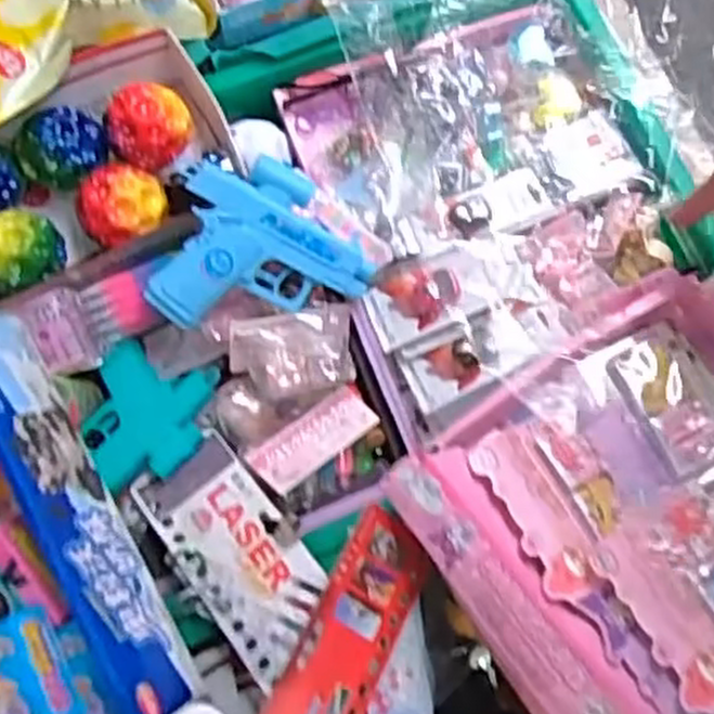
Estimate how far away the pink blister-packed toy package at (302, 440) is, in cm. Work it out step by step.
Edges: (255, 476), (362, 397)
Actual size ≈ 9.5 cm
Apparent size = √((362 - 255)² + (476 - 397)²) = 133 px
Focal length ≈ 860 px
Depth = focal length · actual size / apparent size = 860 · 9.5 / 133 = 61.4 cm
